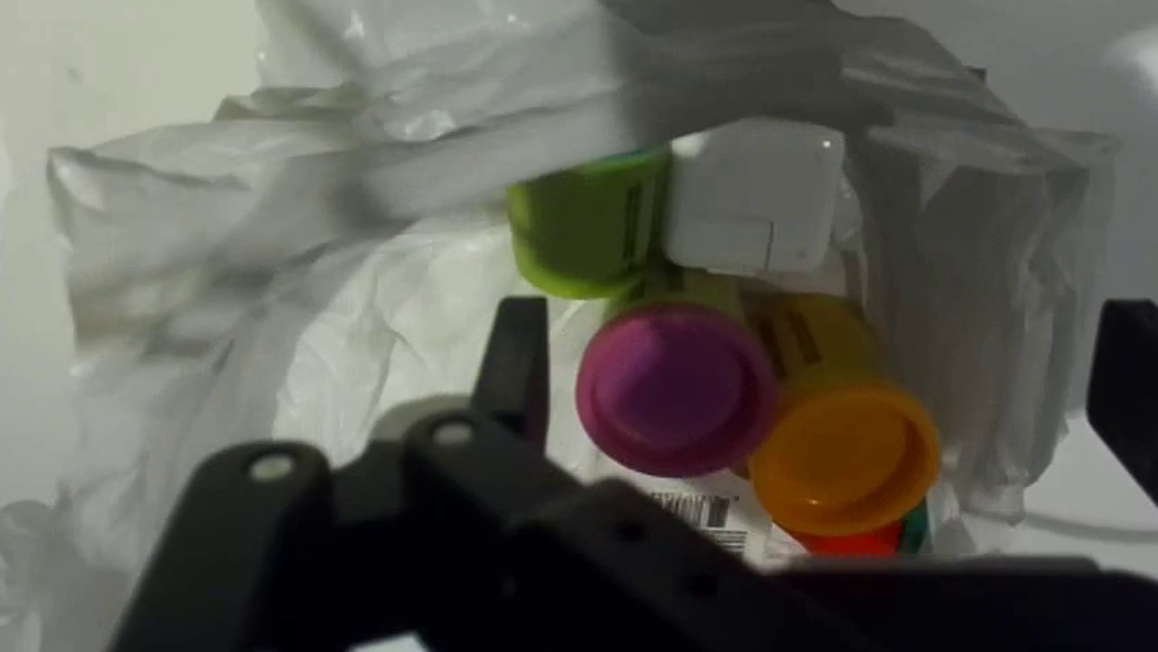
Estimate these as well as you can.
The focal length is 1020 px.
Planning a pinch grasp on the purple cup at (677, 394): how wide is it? My estimate is 5.0 cm.
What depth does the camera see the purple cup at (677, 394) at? Maybe 25.9 cm.
